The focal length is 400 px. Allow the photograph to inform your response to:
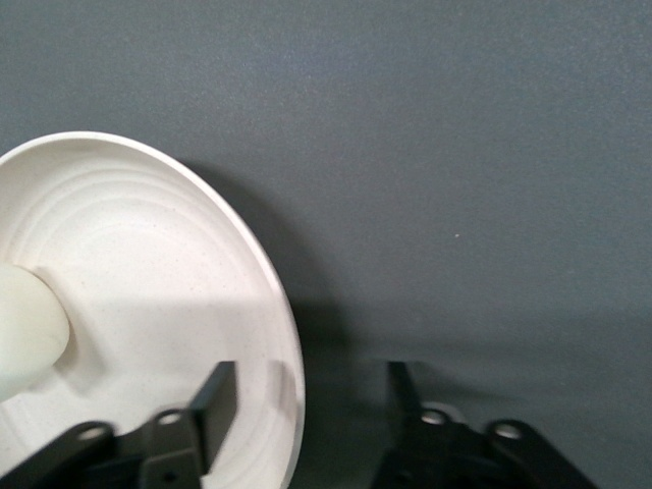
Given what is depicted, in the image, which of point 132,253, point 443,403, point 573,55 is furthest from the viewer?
point 132,253

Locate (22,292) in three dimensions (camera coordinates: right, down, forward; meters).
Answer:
(-0.150, 0.023, 0.192)

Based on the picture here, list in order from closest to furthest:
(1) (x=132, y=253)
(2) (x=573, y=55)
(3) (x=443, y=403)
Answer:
(2) (x=573, y=55) < (3) (x=443, y=403) < (1) (x=132, y=253)

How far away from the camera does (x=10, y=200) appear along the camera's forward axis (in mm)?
191

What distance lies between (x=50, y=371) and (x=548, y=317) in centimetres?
24.2

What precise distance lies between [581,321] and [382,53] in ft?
0.40

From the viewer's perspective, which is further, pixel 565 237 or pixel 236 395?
pixel 236 395

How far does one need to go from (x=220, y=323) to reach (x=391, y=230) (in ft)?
0.28

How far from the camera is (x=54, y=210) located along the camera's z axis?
0.632 feet

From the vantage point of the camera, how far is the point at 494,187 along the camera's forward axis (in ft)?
0.47

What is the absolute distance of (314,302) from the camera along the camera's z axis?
16.7 cm

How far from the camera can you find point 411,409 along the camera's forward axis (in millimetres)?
120

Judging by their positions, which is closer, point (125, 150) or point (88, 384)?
point (125, 150)

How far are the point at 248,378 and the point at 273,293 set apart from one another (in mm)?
47

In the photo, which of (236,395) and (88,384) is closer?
(236,395)

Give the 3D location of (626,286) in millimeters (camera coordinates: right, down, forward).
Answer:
(103, 14, 135)

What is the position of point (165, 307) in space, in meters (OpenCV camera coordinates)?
(-0.077, 0.029, 0.185)

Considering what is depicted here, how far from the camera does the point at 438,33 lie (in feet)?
0.46

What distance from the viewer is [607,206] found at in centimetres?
13.4

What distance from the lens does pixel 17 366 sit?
0.18 meters

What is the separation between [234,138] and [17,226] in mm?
127

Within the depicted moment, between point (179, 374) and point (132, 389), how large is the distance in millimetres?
31

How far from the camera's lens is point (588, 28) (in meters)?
0.13
